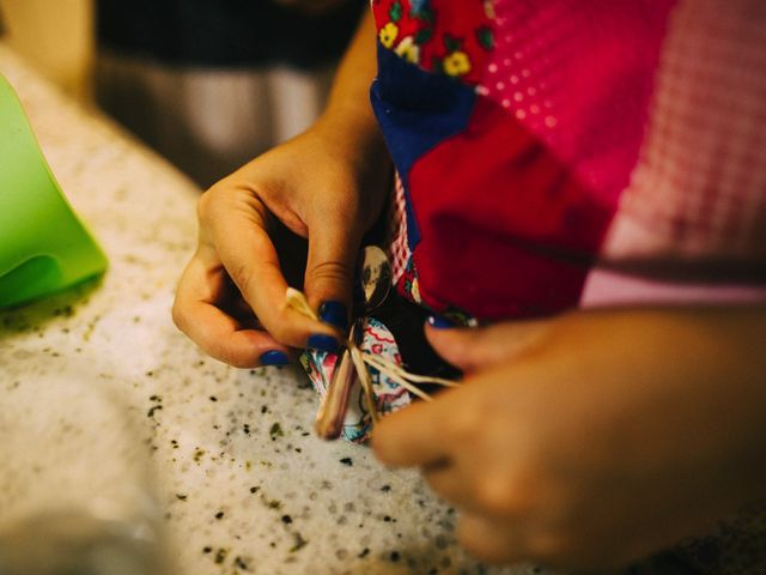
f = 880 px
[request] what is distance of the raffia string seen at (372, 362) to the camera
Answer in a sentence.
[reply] The distance from the camera to the raffia string seen at (372, 362) is 27.9 centimetres.
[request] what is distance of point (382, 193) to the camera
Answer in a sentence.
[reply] The distance from the camera to point (382, 193) is 34.9 centimetres.
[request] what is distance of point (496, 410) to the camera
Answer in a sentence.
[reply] The distance from the camera to point (496, 410) is 21.9 centimetres.
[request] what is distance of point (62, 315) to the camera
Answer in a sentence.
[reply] The distance from the camera to point (62, 315) is 35.6 centimetres.
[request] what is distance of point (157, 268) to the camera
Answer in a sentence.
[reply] The distance from the camera to point (157, 268) is 38.4 centimetres.
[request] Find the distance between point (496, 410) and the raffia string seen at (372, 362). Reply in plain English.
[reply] Straight-line distance, point (496, 410) to the raffia string seen at (372, 362): 6.8 centimetres.
